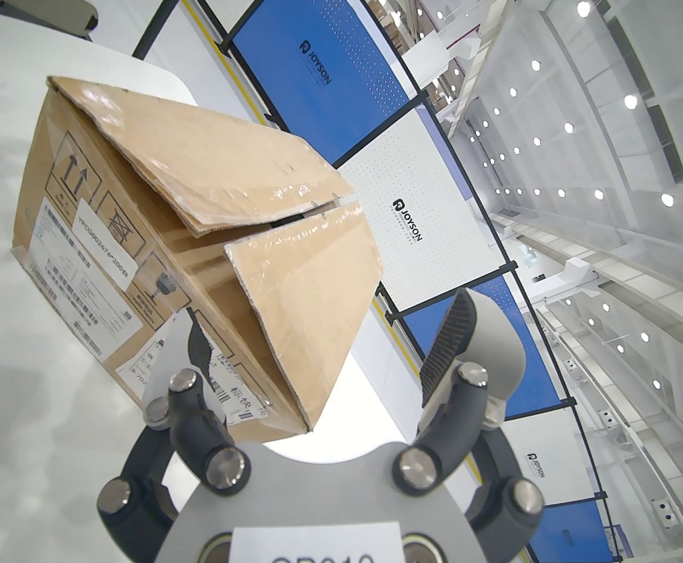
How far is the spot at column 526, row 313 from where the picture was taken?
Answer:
Close to 222.2 cm.
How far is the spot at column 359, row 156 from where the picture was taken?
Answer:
Close to 226.5 cm.
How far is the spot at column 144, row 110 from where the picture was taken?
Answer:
Close to 15.5 cm.
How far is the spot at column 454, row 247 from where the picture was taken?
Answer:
Close to 223.3 cm.
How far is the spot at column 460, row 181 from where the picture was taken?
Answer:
Close to 206.9 cm.
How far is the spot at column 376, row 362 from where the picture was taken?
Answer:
Close to 193.6 cm.
